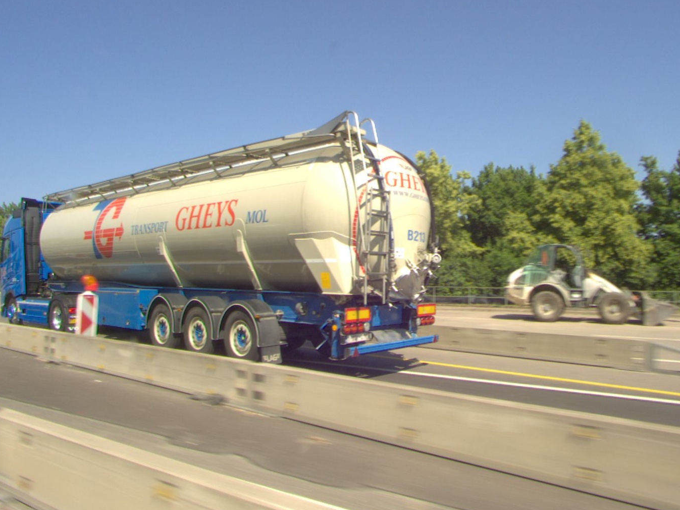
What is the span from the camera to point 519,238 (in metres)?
27.6

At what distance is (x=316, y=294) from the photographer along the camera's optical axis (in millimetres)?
8149

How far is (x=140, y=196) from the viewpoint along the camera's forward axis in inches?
453

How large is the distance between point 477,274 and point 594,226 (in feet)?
22.2

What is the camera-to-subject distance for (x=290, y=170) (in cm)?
816

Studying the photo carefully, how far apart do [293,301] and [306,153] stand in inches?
95.0

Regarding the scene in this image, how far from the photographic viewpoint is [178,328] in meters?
10.1

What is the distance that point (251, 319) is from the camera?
27.6ft

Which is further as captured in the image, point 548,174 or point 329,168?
point 548,174

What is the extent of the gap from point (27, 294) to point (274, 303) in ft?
37.8

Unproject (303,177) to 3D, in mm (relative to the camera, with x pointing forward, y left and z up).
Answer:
(7818, 560, 1149)

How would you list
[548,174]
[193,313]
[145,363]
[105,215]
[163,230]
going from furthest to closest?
1. [548,174]
2. [105,215]
3. [163,230]
4. [193,313]
5. [145,363]

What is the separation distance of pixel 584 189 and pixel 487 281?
7.32 meters

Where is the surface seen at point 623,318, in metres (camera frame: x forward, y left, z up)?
(15.45, -9.22, -1.97)

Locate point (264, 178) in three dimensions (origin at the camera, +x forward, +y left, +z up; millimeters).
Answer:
(8551, 1268, 1242)

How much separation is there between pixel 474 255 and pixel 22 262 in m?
22.4

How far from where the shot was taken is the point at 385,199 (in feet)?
22.5

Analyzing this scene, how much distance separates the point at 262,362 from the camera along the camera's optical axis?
26.8 ft

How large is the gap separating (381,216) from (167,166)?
562 cm

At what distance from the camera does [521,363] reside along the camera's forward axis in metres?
8.95

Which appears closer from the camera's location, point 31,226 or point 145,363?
point 145,363

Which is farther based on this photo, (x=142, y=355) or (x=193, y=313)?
(x=193, y=313)

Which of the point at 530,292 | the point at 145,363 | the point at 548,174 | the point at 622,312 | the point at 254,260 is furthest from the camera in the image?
the point at 548,174
